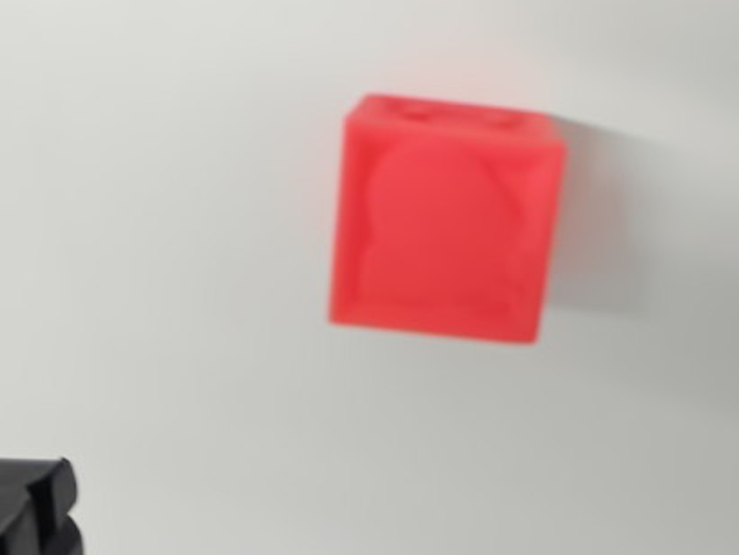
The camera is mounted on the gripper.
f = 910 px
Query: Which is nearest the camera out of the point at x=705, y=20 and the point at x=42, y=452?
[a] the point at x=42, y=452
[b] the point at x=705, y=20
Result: [b]
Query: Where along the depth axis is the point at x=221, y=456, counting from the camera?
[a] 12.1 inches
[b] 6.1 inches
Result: [a]
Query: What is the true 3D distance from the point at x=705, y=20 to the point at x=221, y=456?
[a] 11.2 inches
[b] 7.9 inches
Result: [b]
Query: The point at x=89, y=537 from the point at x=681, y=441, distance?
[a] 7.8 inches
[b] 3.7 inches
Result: [a]
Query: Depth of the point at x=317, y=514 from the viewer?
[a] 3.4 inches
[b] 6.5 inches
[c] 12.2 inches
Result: [c]
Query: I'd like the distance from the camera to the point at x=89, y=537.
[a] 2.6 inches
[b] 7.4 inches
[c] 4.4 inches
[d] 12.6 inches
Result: [d]
